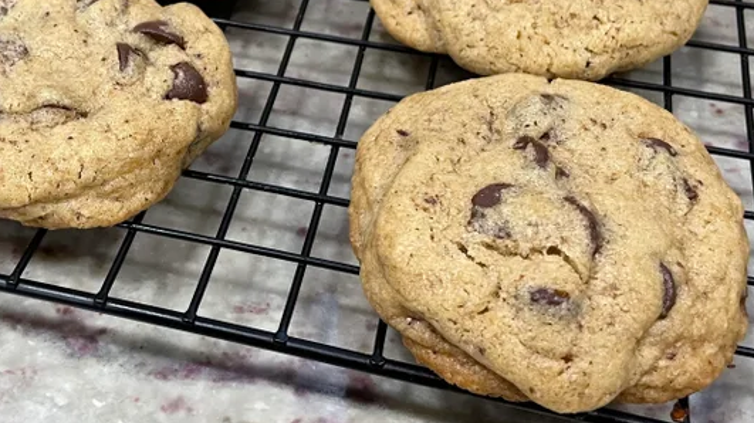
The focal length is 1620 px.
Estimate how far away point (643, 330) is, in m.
0.311
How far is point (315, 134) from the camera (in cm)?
38.3
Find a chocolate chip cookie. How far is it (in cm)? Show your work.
Position in the image: (550, 243)
Opposite edges: (357, 166), (746, 320)
Apparent span = √((746 − 357)² + (320 − 166)²) = 418 px
Actual span ≈ 8.3 cm
Distance = focal length × actual span ÷ apparent span = 1620 × 8.3 ÷ 418 = 32.2 cm
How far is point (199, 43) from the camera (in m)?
0.367
